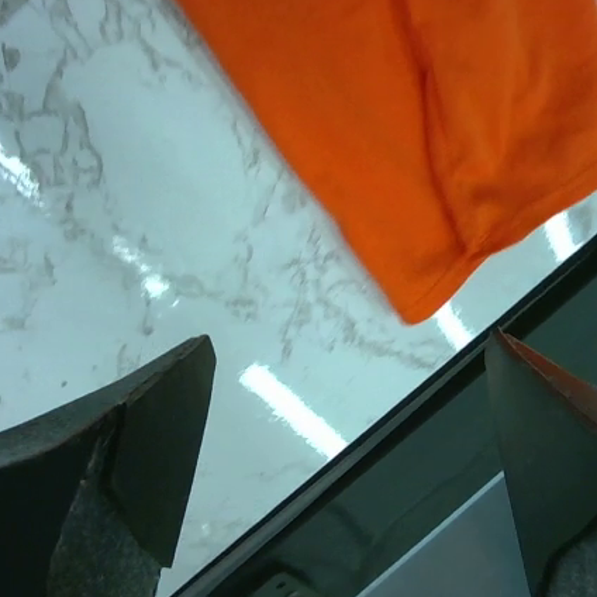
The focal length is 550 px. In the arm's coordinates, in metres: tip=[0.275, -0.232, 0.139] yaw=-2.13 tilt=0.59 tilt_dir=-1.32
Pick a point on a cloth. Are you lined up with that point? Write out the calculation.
Cloth: pixel (423, 73)
Going straight down, the gripper lands at: (229, 203)
Gap right in the picture ≈ 0.096 m
Gap up in the picture ≈ 0.052 m
Picture right, in the arm's axes = (cos(yaw), sin(yaw)) = (cos(-2.13), sin(-2.13)) = (-0.531, -0.848)
Picture up, in the arm's axes = (-sin(yaw), cos(yaw)) = (0.848, -0.531)
Move = gap right * picture right + gap up * picture up = 0.096 * (-0.531, -0.848) + 0.052 * (0.848, -0.531) = (-0.007, -0.109) m
Goal = tip + move = (0.275, -0.232) + (-0.007, -0.109) = (0.268, -0.341) m
Length of the move = sqrt((-0.007)^2 + (-0.109)^2) = 0.109 m
Lined up (within 0.02 m)? 0.109 >= 0.02, so no
